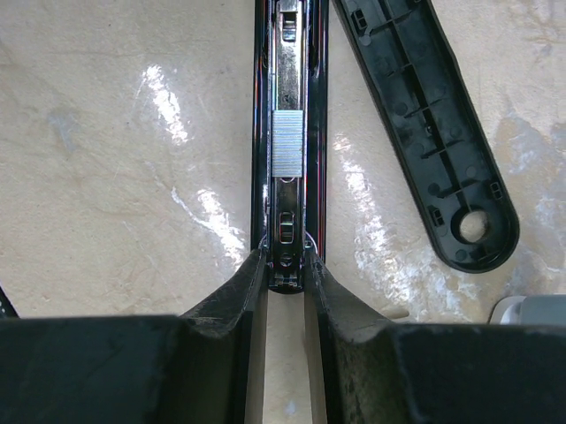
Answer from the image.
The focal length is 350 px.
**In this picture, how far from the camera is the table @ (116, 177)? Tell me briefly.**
The camera is 16.9 centimetres from the table @ (116, 177).

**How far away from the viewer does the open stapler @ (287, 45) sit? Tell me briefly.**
Close to 13.6 centimetres.

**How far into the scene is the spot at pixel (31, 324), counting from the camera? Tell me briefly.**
Approximately 3.4 centimetres.

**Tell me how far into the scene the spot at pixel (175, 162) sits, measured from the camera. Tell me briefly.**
I'd say 16.8 centimetres.

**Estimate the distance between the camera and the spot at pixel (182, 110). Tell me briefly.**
Its depth is about 16.4 centimetres.

